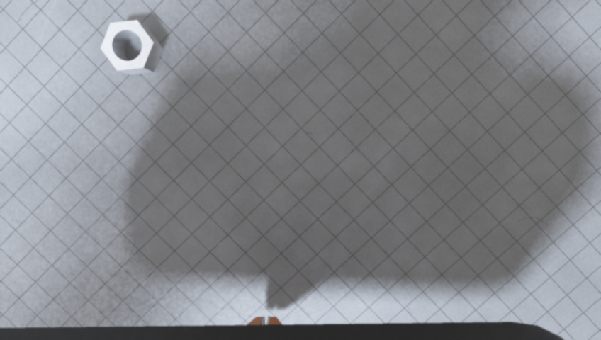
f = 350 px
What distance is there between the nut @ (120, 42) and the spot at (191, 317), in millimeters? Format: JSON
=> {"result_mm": 107}
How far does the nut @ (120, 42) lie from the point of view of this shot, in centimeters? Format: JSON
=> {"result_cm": 12.6}
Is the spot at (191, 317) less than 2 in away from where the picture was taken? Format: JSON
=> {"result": false}
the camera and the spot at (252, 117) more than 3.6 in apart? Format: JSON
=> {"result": true}
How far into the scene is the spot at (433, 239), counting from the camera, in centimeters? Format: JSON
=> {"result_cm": 13.4}
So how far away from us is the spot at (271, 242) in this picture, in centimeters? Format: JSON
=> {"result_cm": 13.5}
